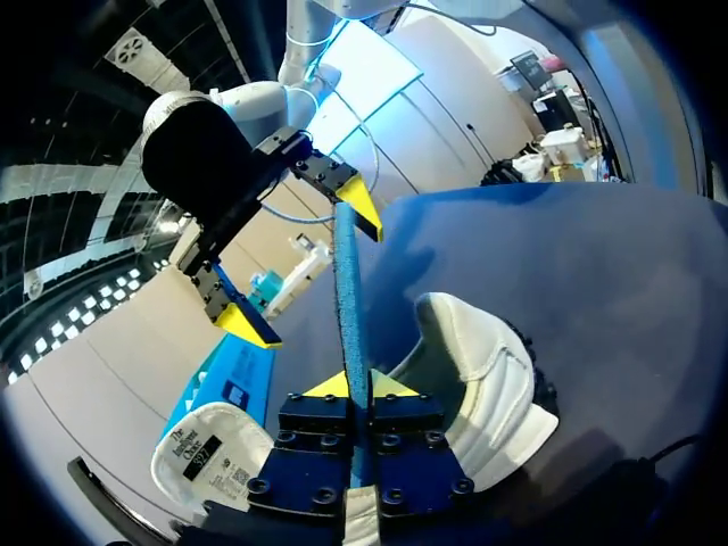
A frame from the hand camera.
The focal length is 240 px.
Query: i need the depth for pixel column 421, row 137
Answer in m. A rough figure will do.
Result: 1.85
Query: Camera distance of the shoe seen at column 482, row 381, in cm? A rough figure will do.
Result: 8
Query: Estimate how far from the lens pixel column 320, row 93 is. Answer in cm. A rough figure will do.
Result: 45
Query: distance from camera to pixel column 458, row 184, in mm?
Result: 2050
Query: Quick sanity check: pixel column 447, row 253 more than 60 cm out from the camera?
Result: No.
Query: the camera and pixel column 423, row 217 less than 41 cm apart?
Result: No.
